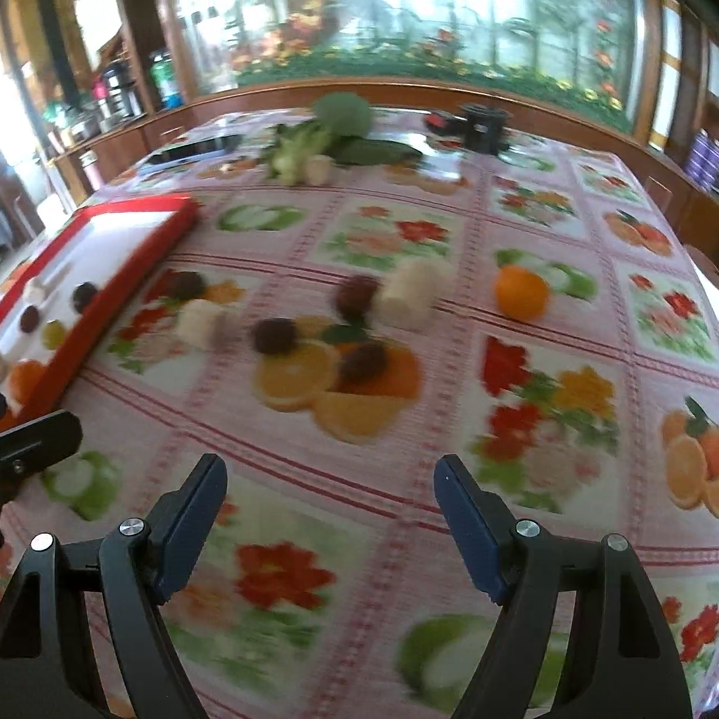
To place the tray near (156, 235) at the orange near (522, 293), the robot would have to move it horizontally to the right in the image.
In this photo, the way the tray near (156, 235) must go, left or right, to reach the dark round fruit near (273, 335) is right.
